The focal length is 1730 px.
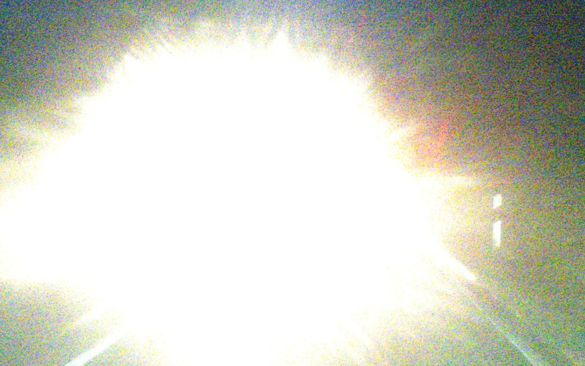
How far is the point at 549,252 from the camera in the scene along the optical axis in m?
27.4

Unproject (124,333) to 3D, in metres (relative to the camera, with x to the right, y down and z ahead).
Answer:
(-1.54, 1.37, 15.92)

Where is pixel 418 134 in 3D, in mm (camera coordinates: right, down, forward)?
(2456, -930, 33646)

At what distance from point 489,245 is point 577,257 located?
3492 millimetres

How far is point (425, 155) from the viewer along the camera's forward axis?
111ft

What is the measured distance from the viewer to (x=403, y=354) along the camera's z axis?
45.4 ft

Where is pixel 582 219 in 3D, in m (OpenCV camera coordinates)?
(4.96, 0.61, 29.56)

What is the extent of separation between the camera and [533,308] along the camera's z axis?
17161mm

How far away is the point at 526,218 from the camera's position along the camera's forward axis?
92.6 ft

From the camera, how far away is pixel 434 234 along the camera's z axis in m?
33.6

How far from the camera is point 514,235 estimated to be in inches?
1102

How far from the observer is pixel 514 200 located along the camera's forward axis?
1100 inches

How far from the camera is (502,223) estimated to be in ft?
92.8
